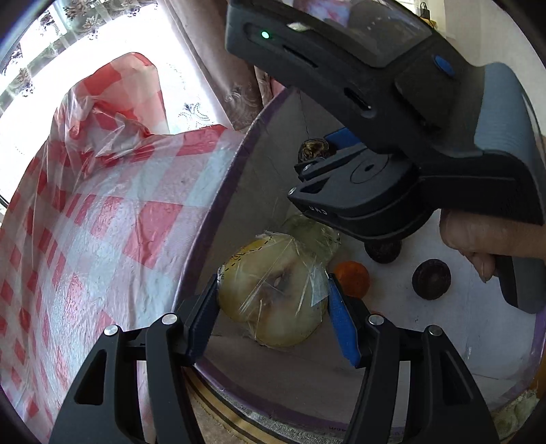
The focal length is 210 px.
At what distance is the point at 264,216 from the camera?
0.694 ft

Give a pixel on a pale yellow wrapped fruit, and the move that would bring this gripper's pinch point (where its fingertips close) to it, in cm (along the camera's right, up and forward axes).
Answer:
(273, 290), offset (0.0, 0.2, -2.5)

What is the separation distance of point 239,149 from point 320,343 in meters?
0.189

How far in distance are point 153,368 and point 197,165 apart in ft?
0.544

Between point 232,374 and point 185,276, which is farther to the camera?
point 185,276

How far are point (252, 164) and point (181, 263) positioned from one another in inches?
4.06

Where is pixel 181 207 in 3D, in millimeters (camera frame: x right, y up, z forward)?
(-73, 16, 154)

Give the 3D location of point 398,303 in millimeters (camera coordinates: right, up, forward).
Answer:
(123, -75, 171)

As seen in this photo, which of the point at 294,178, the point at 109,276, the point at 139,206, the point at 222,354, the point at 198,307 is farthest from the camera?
the point at 294,178

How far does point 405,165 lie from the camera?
48mm

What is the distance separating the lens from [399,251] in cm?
17.8

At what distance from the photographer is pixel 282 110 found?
0.208 m

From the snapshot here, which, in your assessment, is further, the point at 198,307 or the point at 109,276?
the point at 109,276

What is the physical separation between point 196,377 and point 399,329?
0.103 meters

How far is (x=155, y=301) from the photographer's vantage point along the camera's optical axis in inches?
4.70

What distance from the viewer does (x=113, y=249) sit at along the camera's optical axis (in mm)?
160

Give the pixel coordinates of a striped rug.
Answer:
(221, 410)

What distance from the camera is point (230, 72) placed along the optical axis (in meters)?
0.754

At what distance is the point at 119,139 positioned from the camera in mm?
220
